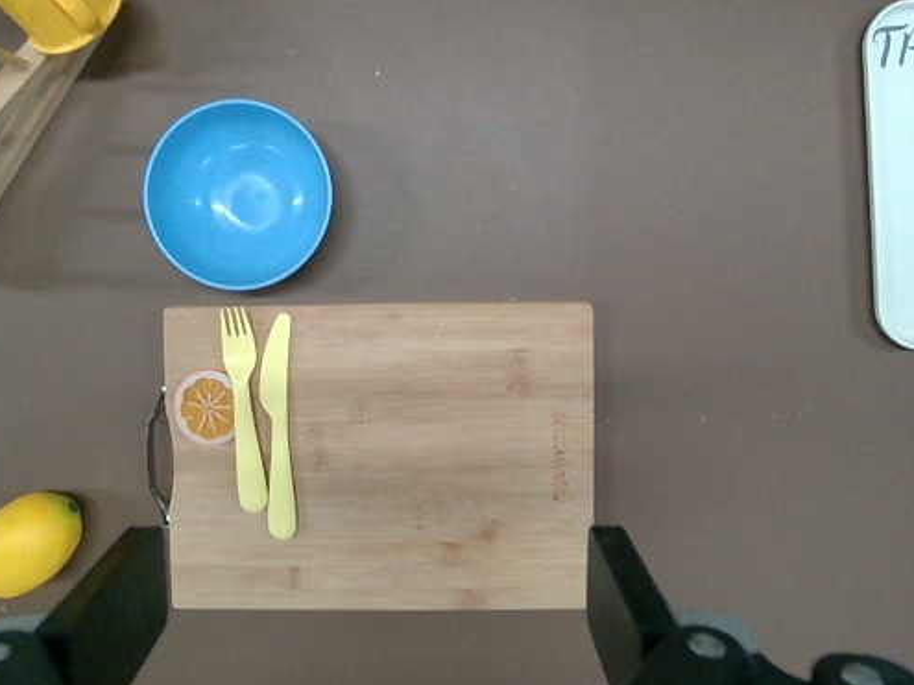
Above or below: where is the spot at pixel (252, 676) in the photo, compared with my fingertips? The spot at pixel (252, 676) appears below the fingertips in the photo.
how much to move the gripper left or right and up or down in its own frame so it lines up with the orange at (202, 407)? Move 16 cm to the left and 7 cm down.
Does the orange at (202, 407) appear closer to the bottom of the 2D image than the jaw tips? No.
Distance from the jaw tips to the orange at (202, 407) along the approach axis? Around 38 cm to go.
